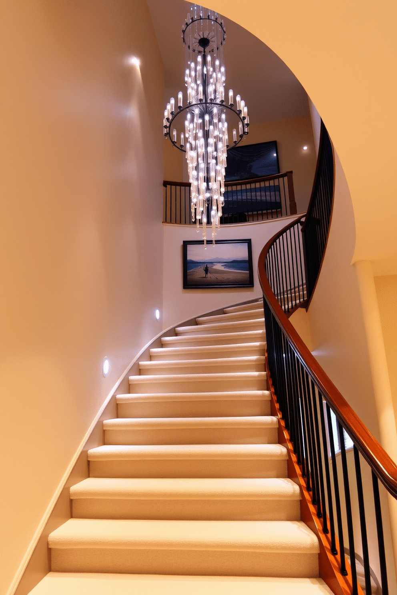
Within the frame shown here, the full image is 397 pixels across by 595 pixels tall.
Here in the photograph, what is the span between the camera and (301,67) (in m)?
1.97

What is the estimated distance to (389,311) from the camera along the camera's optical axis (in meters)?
3.72

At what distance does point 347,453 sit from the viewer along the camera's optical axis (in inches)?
205

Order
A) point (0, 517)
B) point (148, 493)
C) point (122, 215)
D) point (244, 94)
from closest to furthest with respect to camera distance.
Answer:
point (0, 517) → point (148, 493) → point (122, 215) → point (244, 94)

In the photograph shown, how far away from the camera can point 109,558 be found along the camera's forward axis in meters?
2.21

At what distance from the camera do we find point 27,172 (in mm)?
2375

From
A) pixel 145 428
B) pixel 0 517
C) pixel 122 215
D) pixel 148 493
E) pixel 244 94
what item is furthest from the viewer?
pixel 244 94

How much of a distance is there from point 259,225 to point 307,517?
5.63 metres

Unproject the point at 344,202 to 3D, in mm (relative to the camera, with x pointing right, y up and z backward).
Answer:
(1215, 786, -3182)

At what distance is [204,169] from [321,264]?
1979mm

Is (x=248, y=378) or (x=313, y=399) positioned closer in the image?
(x=313, y=399)

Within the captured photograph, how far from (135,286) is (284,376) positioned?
7.74 ft

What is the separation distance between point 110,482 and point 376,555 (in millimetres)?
2738

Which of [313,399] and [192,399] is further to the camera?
[192,399]

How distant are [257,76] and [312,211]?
190 inches

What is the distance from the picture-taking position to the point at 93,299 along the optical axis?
3.35 meters

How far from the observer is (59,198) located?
279cm

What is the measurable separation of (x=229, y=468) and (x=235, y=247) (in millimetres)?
4881

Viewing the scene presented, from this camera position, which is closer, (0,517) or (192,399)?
(0,517)

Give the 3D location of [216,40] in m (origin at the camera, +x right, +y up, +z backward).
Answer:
(0.30, 4.31, -6.42)

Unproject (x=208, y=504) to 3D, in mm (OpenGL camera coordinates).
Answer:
(63, -1341, -2480)

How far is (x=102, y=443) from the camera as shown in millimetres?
3283

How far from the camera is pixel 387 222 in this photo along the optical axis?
2850 mm
